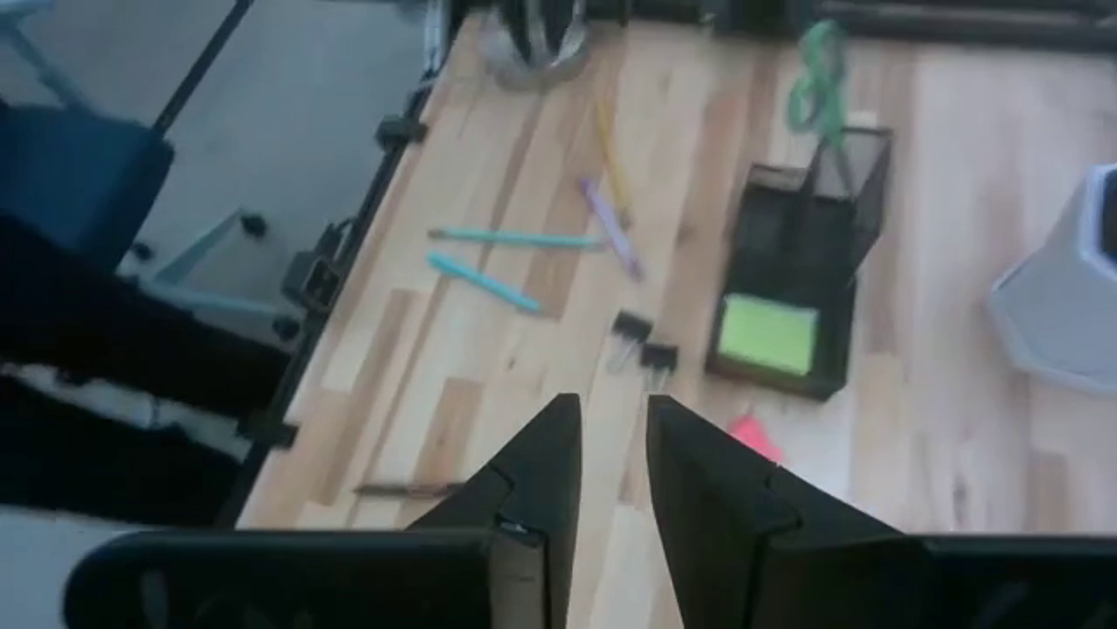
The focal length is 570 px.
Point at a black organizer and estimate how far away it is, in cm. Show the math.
Location: (805, 228)
Endpoints: (732, 236), (858, 266)
Size in pixels = sqrt((858 - 732)^2 + (266 - 236)^2) = 130 px
True size ≈ 11.2 cm
Distance = focal length * true size / size in pixels = 570 * 11.2 / 130 = 49.1 cm
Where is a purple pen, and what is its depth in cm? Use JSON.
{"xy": [603, 208], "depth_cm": 58.0}
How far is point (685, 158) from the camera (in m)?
0.594
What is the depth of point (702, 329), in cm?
51.7
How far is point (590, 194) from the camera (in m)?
0.589
